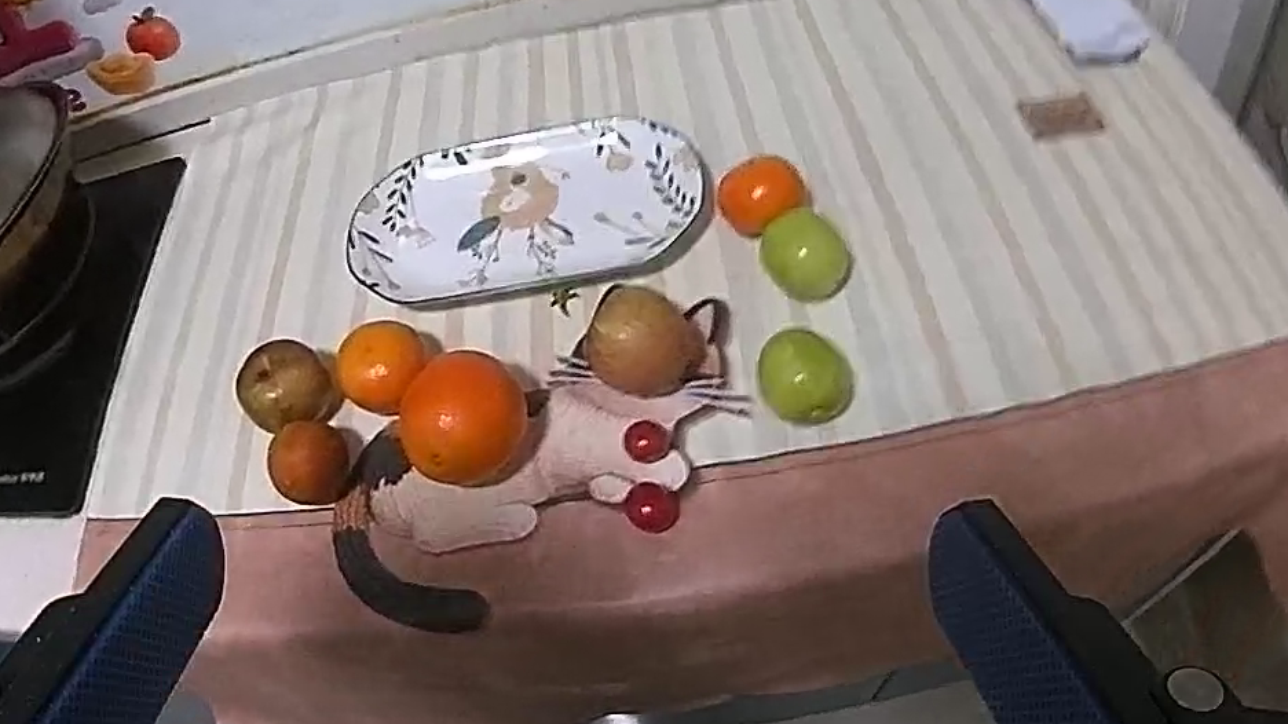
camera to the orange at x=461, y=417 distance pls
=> About 49.2 centimetres
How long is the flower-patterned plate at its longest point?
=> About 28.4 centimetres
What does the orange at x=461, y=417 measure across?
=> About 7.7 centimetres
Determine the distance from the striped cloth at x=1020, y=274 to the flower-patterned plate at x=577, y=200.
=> About 33.9 centimetres
